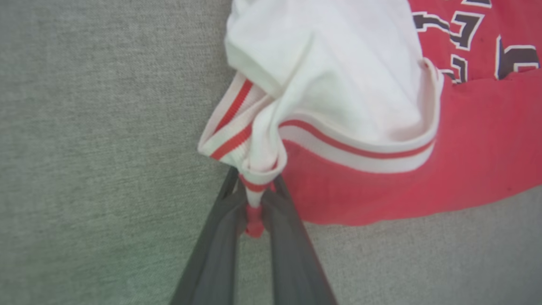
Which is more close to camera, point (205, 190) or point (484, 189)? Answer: point (205, 190)
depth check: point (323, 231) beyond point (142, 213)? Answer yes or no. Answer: Yes
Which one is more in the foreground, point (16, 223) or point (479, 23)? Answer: point (16, 223)
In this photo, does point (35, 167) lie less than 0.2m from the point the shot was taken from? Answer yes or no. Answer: Yes
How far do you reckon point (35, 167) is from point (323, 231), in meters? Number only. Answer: 0.143
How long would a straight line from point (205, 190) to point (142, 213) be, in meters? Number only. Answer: 0.030
